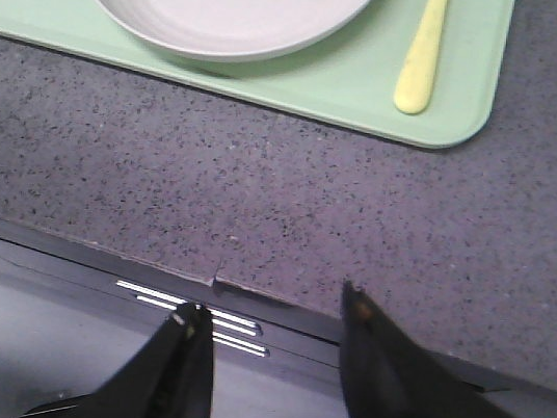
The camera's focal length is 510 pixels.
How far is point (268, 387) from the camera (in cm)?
101.4
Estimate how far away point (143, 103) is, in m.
0.34
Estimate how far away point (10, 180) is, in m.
0.32
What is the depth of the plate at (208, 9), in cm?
32.7
